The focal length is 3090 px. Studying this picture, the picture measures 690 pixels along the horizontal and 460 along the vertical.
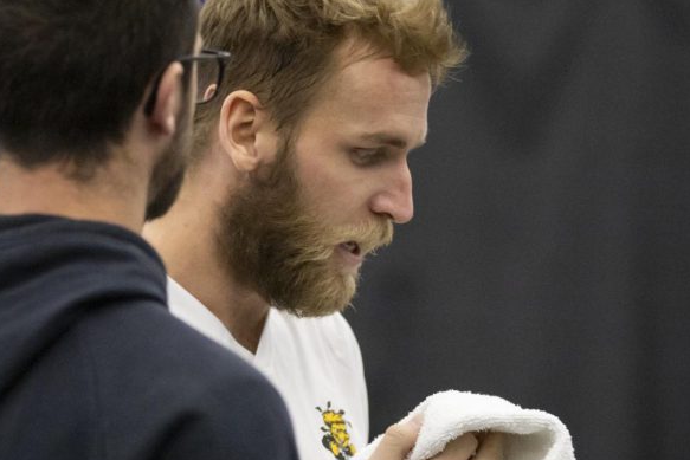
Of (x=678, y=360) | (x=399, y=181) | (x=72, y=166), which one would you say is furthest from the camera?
(x=678, y=360)

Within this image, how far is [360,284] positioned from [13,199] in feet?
20.0

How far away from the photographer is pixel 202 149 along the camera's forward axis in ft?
14.2

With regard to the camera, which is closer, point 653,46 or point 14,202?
point 14,202

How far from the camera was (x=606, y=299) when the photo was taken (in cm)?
872

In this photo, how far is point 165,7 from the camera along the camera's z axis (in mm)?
2639

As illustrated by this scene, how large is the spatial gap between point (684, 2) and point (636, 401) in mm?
1142

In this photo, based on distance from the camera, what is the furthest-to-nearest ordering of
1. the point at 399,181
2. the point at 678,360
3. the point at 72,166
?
the point at 678,360 → the point at 399,181 → the point at 72,166

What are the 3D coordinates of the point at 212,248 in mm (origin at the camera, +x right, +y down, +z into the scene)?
(-180, 26, 4203)

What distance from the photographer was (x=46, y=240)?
8.38 feet

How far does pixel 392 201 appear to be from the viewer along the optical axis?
13.9ft

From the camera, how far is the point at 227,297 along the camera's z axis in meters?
4.20

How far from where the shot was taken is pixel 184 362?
2435mm

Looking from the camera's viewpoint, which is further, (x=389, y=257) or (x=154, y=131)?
(x=389, y=257)

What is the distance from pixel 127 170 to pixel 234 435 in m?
0.36

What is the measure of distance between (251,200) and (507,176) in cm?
462

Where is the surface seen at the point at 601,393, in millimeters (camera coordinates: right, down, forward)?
(720, 458, 8639)

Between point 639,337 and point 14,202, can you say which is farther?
point 639,337

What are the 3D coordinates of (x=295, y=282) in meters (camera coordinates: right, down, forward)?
(-0.07, 0.07, 4.12)

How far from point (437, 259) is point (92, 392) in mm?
6352

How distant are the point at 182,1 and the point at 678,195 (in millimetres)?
6190

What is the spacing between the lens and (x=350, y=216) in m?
4.20

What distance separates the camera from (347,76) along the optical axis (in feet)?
13.8
